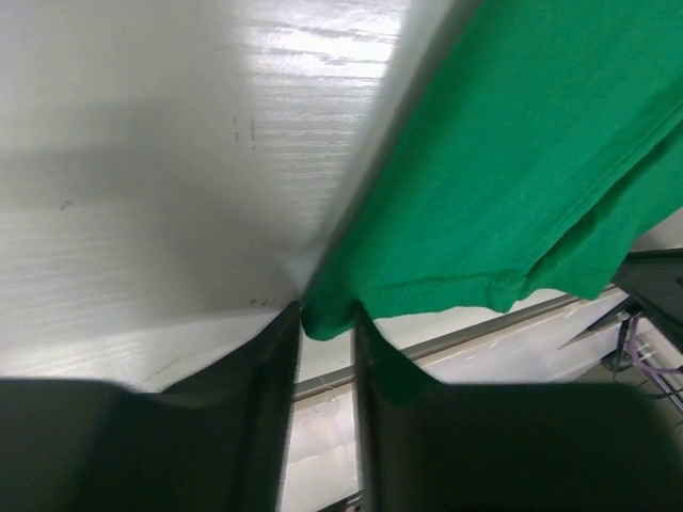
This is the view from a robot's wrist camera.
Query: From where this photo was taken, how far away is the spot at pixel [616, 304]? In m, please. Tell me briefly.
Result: Measured from the camera, the spot at pixel [616, 304] is 0.379 metres away.
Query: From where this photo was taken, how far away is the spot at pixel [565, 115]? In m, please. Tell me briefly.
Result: Measured from the camera, the spot at pixel [565, 115] is 0.123 metres away.
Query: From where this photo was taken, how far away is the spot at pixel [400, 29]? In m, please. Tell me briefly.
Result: Measured from the camera, the spot at pixel [400, 29] is 0.085 metres away.
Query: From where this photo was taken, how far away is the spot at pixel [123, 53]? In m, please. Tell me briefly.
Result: Measured from the camera, the spot at pixel [123, 53] is 0.068 metres away.
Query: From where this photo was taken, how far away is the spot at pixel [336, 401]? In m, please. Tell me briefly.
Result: Measured from the camera, the spot at pixel [336, 401] is 0.242 metres away.
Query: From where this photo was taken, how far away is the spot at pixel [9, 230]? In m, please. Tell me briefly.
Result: Measured from the camera, the spot at pixel [9, 230] is 0.083 metres away.
